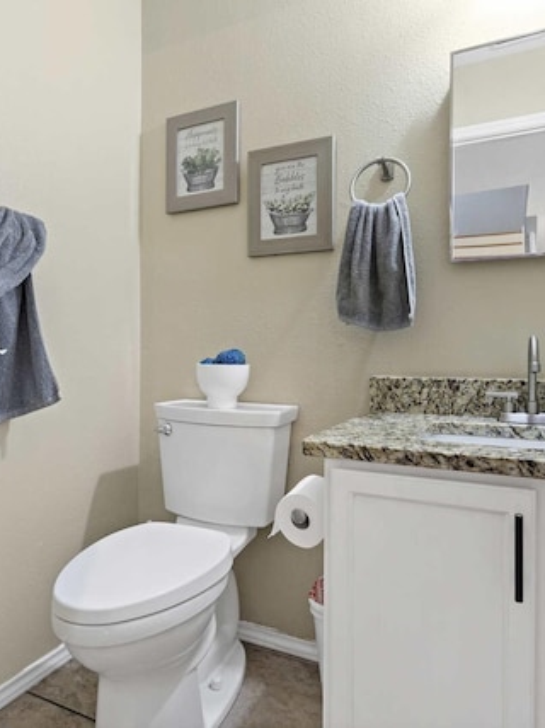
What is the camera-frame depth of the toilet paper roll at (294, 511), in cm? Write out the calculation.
Edge pixels: (307, 476), (307, 549)
Physical size across the line of sight ≈ 15.6 cm
Size in pixels = 549 - 476 = 73 px
Focal length ≈ 480 px
Depth = focal length * physical size / size in pixels = 480 * 15.6 / 73 = 102.6 cm
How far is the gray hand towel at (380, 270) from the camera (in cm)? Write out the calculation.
Edge pixels: (395, 194), (394, 330)
Physical size across the line of sight ≈ 38.1 cm
Size in pixels = sqrt((395 - 394)^2 + (330 - 194)^2) = 136 px
Depth = focal length * physical size / size in pixels = 480 * 38.1 / 136 = 134.5 cm
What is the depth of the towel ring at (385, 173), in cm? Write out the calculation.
Edge pixels: (349, 183), (412, 177)
Physical size across the line of sight ≈ 18.4 cm
Size in pixels = sqrt((412 - 349)^2 + (183 - 177)^2) = 63 px
Depth = focal length * physical size / size in pixels = 480 * 18.4 / 63 = 140.2 cm
